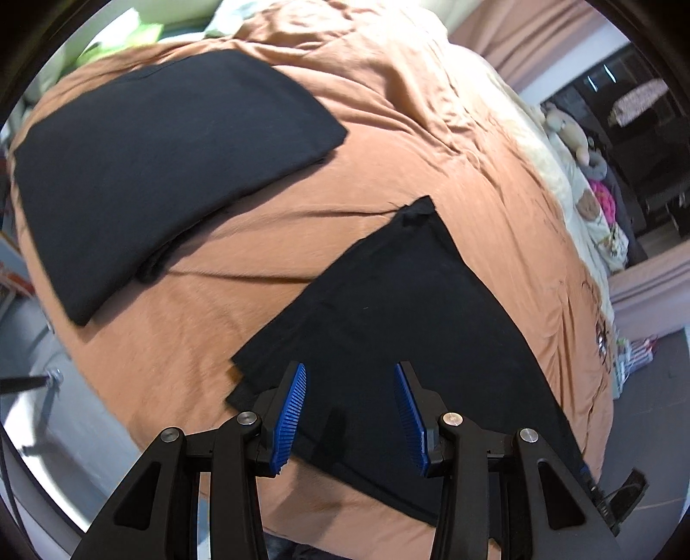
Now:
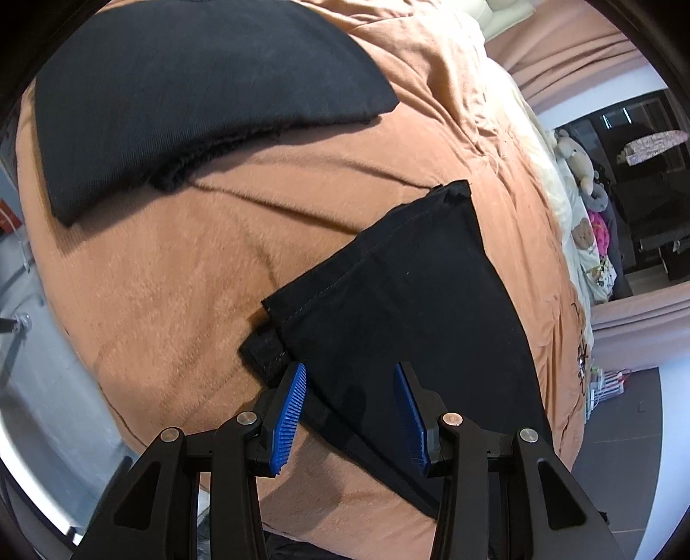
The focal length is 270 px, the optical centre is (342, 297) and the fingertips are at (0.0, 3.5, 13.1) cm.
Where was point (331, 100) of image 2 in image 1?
[274, 158]
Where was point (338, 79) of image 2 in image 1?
[279, 131]
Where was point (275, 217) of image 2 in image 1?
[237, 286]
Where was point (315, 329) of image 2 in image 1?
[275, 377]
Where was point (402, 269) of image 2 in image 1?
[359, 306]
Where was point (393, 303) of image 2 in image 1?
[353, 340]
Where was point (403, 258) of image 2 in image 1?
[360, 295]
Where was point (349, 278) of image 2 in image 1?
[299, 328]
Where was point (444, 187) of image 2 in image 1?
[407, 208]
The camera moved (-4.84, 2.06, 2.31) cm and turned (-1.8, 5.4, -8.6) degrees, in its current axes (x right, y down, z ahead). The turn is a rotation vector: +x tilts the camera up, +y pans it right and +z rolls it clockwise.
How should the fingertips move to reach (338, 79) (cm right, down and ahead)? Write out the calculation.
In image 1: (279, 131)
Lens distortion: too large to triangulate
Depth by eye: about 17.2 cm
Right of the camera: about -0.4 cm
Down from the camera: about -18.3 cm
Offset = (right, down, depth) - fingertips = (-0.4, -18.3, 17.2) - (0.0, 3.5, 13.1) = (-0.4, -21.8, 4.1) cm
Between the fingers? no
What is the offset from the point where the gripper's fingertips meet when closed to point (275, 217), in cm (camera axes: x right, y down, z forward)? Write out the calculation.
In image 1: (237, 286)
Lens distortion: small
With the camera's turn undone = (237, 286) rotated by (1.8, -5.4, 8.6) degrees = (210, 259)
Disparity in x = 210 - 275 = -65 px
Pixels from centre = 210 - 342 = -132 px
Depth = (focal length * move right - pixels from centre * move ahead) / disparity = (270 * (-4.84) - (-132) * 2.31) / (-65) = (-1306.8 - (-304.92)) / (-65) = -1001.88 / (-65) = 15.4 cm
Right of the camera: about -4.0 cm
Down from the camera: about -4.8 cm
Offset = (right, down, depth) - fingertips = (-4.0, -4.8, 15.4) - (0.0, 3.5, 13.1) = (-4.0, -8.3, 2.3) cm
Between the fingers? no
